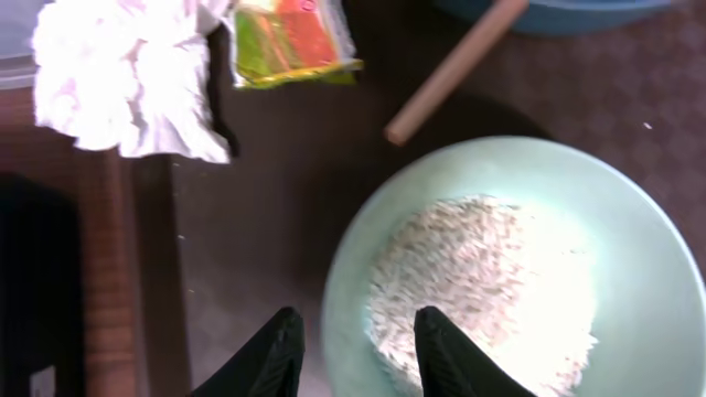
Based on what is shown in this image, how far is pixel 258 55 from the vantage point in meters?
0.151

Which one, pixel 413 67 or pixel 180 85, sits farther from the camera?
pixel 413 67

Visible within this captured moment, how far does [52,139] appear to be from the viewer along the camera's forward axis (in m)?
0.162

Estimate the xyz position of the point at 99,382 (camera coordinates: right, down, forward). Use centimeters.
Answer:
(-10.8, 7.7, 15.0)

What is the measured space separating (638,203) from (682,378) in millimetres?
58

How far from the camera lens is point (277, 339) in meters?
0.074

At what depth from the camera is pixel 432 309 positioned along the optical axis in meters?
0.090

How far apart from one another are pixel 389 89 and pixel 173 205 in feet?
0.363

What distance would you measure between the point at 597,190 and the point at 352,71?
4.08 inches

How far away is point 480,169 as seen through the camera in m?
0.137

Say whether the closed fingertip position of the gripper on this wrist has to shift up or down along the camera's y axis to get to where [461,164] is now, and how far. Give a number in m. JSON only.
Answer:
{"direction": "up", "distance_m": 0.047}

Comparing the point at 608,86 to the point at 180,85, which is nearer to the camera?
the point at 180,85

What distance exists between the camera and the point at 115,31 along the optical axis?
138 mm

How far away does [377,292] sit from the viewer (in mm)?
149

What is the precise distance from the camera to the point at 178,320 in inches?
6.00

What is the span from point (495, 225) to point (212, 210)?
0.122 metres

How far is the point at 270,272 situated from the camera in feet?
0.510

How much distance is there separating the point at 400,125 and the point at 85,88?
13.2 centimetres

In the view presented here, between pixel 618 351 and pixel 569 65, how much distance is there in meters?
0.125

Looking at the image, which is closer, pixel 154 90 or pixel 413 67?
pixel 154 90

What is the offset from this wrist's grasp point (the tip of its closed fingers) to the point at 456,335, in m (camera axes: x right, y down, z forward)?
(0.022, -0.006, -0.021)

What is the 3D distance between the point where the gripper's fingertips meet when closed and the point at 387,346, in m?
0.061

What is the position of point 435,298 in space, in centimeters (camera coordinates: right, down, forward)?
(3.3, 4.1, 14.7)

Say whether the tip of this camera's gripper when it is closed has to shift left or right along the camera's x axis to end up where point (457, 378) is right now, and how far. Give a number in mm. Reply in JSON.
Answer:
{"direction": "right", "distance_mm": 18}

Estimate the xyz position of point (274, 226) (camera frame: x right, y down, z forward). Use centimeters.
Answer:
(-3.6, 1.2, 15.8)
